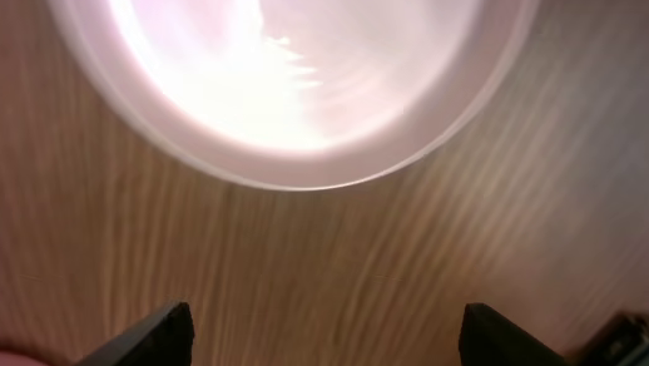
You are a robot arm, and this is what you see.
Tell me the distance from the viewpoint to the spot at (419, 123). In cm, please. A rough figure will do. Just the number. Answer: 21
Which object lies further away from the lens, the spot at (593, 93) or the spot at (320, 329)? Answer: spot at (320, 329)
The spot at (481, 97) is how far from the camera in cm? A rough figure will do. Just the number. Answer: 20
